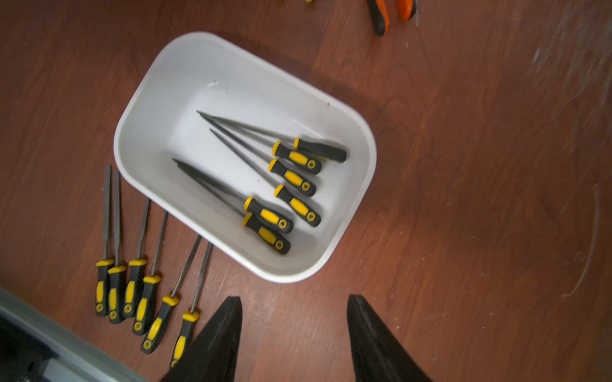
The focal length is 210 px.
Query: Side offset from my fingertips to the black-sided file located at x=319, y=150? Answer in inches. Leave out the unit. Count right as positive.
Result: 0.9
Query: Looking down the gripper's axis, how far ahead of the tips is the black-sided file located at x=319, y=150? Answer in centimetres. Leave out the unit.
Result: 17.1
